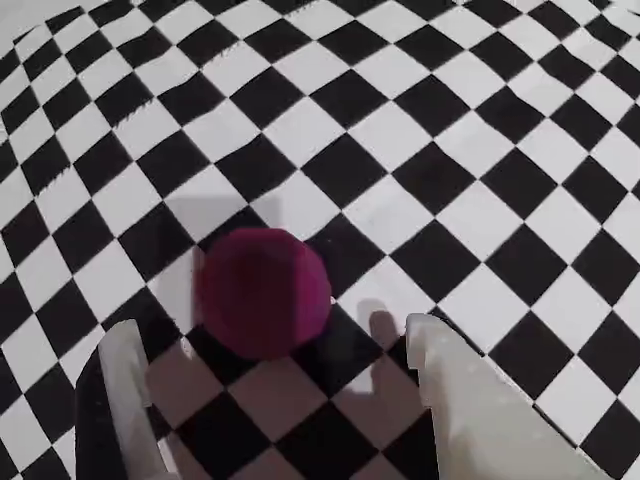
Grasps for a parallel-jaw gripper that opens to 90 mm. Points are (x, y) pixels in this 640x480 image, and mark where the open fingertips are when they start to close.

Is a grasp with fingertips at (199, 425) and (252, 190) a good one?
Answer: Yes

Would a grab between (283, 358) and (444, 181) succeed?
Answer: No

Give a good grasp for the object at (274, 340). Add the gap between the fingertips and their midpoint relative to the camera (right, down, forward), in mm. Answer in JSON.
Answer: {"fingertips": [[180, 351], [364, 265]], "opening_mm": 56, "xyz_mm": [-24, 20, 145]}

